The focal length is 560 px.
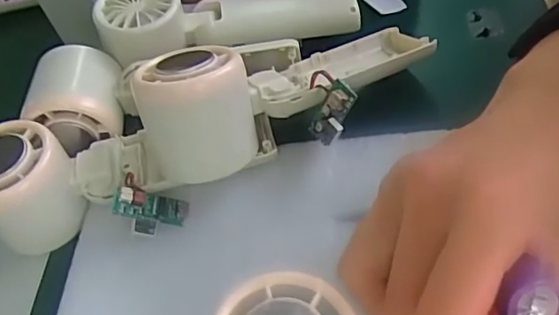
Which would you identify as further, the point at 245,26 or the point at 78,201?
the point at 245,26

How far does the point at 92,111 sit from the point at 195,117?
8.0cm

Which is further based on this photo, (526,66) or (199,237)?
(199,237)

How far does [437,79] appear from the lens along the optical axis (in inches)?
13.72

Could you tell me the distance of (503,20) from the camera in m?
0.349

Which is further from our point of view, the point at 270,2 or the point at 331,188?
the point at 270,2

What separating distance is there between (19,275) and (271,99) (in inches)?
6.72

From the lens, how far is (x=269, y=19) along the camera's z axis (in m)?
0.359

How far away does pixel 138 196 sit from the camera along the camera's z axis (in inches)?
11.14

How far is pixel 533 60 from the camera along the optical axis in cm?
24.4

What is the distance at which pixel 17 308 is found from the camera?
0.294m

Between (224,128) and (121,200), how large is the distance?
6.3 centimetres

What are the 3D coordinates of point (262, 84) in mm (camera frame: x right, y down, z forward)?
(-9, -38, 290)

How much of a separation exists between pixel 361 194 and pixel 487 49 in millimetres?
136

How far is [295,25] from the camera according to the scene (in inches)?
14.17

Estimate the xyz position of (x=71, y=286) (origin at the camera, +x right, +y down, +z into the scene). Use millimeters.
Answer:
(-106, 65, 284)

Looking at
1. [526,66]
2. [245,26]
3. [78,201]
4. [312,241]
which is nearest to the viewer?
[526,66]

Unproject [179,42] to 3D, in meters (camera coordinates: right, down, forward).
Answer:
(-0.063, -0.074, 0.356)

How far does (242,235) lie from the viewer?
0.933ft

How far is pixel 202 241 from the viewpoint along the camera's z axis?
0.287 metres

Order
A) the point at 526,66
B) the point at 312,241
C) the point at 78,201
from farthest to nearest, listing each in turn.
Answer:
the point at 78,201
the point at 312,241
the point at 526,66

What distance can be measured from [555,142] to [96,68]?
9.98 inches

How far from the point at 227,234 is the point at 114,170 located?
0.073m
